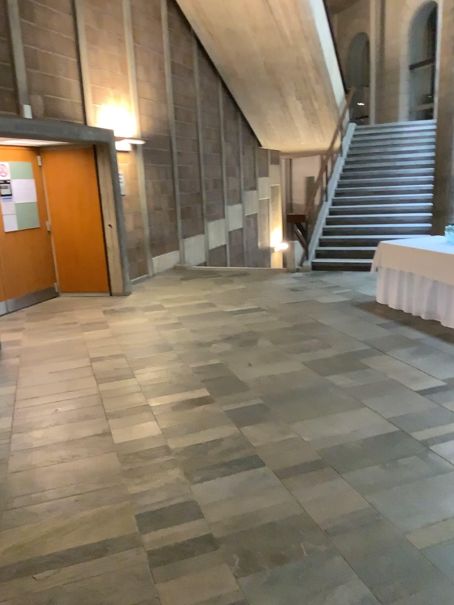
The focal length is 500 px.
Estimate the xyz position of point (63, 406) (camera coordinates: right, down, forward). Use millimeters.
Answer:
(-1177, 759, 3619)

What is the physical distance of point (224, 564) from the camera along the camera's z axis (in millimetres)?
2068

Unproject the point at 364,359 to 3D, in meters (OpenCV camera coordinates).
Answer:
(1.16, 0.50, 4.30)

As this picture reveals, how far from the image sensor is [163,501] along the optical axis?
250 cm

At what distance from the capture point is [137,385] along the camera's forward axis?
394 centimetres

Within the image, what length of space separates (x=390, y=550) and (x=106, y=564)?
1.18 metres

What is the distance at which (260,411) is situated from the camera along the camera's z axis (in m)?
3.42

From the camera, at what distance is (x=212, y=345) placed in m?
4.84

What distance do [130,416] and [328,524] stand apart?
1.62 metres

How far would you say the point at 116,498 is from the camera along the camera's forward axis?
8.32ft

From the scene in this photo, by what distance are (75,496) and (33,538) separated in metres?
0.32

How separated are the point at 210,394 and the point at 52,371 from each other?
1.51m

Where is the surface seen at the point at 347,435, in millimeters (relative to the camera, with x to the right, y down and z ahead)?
(721, 809, 3041)

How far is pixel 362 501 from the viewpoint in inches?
95.5

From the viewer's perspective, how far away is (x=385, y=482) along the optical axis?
2562 mm

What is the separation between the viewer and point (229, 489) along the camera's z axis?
257cm

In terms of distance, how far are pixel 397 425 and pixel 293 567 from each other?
138cm
